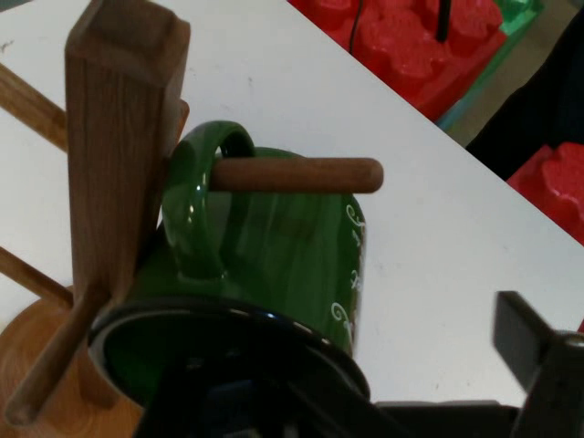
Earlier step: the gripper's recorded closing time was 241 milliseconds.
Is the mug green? Yes, it is green.
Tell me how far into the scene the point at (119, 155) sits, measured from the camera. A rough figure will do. 140 millimeters
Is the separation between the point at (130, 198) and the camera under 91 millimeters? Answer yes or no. no
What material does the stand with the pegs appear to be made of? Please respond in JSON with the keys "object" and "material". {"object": "stand with pegs", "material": "wood"}
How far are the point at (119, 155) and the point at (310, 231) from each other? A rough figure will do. 67 millimeters
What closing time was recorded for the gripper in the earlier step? 241 milliseconds.
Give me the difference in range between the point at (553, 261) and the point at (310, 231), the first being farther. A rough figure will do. 384 millimeters
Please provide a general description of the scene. A mug hangs by its handle from a peg on a wooden stand, which rests on a white surface. Dark gripper parts appear along the lower edge of the view, with one reaching towards the mouth of the mug. Bright red objects with raised, flower-like shapes are visible towards the upper right and right edge.
